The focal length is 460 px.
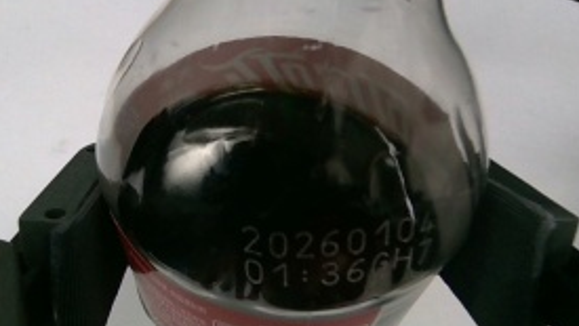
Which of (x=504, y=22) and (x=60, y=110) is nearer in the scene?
(x=60, y=110)

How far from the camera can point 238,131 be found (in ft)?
0.21

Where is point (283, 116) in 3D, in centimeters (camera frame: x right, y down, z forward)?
(-0.1, -0.6, 6.4)

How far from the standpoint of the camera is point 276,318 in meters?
0.07

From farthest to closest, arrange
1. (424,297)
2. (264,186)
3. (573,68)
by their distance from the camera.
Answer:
(573,68) > (424,297) > (264,186)

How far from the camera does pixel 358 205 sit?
66 millimetres

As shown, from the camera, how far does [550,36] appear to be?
382 millimetres

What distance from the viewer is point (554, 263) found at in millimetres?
81

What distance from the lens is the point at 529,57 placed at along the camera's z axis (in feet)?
1.19

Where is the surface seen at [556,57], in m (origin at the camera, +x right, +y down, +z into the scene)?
(0.200, -0.079, 0.365)

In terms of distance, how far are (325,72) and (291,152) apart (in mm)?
12

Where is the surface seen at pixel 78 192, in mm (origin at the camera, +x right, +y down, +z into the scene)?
(-38, 5, 79)

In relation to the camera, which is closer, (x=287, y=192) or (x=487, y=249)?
(x=287, y=192)

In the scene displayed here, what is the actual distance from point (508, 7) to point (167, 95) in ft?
1.34

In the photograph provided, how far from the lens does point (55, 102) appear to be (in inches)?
10.63

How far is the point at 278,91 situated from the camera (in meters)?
0.06

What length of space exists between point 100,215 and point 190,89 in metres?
0.03

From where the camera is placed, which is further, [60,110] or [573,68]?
[573,68]

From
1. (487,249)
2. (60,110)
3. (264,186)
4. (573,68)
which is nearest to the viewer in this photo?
(264,186)

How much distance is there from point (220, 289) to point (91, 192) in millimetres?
33

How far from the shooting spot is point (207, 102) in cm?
6.5

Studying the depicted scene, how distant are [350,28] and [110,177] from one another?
0.05 metres

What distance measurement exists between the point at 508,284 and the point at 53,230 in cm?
7.9
